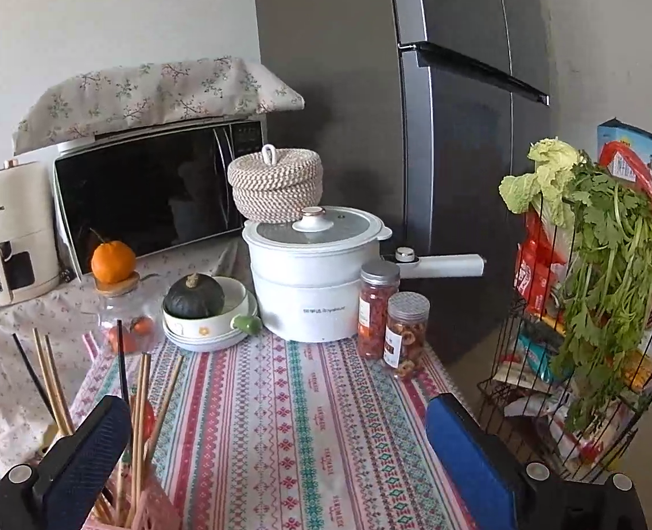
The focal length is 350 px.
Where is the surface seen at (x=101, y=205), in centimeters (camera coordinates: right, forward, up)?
(-41.8, 56.5, 12.2)

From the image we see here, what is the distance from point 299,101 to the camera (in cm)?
69.5

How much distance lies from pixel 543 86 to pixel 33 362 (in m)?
1.67

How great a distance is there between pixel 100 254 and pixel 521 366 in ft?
2.45

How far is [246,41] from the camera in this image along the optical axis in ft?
3.04

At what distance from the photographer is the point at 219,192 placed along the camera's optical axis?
73.0 cm

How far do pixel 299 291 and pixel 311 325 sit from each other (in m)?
0.06

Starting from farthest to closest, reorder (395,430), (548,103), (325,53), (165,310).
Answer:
(548,103) > (325,53) > (165,310) > (395,430)

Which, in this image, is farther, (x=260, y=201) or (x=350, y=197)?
(x=350, y=197)

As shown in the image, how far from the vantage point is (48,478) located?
5.1 cm

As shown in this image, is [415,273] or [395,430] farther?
[415,273]

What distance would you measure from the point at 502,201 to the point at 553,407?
0.62m

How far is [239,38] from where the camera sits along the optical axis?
0.91 metres

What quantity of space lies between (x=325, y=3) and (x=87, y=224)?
28.58 inches

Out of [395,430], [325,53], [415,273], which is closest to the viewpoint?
[395,430]

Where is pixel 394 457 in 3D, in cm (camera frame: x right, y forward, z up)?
(8.7, 36.6, -22.2)

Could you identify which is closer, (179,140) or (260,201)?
(260,201)

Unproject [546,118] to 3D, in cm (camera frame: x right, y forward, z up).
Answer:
(80.7, 101.5, 53.8)

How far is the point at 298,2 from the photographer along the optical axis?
74.2cm

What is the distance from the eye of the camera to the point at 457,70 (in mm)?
622

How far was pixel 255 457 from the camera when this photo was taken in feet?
1.21

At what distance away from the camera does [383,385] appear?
0.48 metres

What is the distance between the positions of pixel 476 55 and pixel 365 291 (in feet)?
1.99
